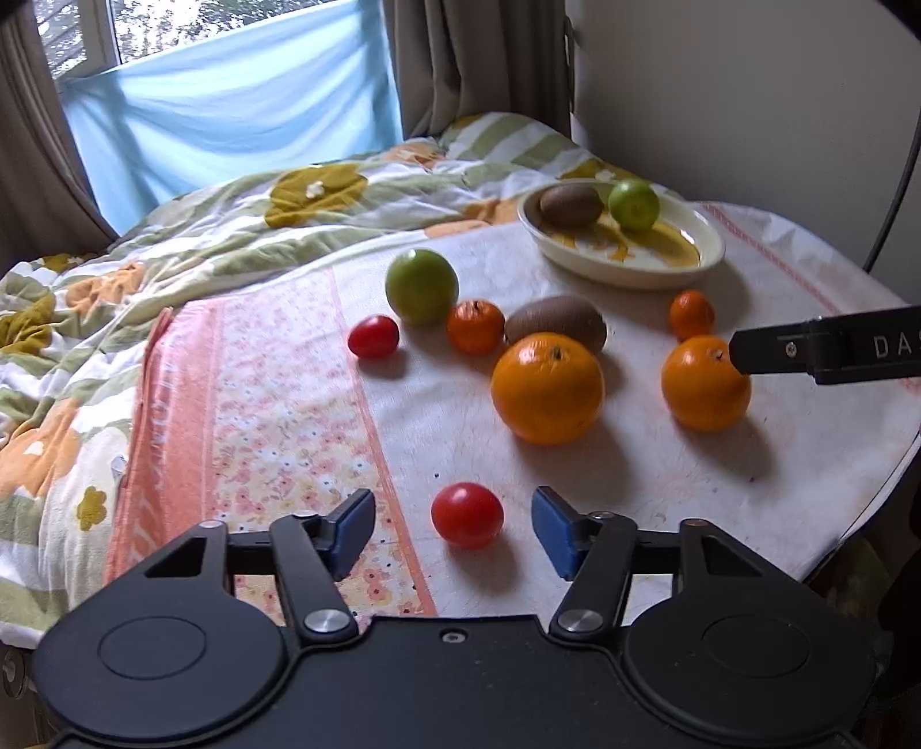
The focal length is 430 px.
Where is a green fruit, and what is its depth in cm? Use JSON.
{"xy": [420, 287], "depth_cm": 28.5}
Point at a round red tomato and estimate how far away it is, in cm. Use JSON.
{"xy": [468, 516], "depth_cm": 18.6}
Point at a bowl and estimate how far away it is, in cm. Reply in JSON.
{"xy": [666, 256], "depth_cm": 35.5}
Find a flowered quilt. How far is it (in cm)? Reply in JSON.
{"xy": [350, 204], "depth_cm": 83.6}
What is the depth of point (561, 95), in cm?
119.5
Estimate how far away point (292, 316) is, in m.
0.33
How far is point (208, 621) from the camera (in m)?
0.06
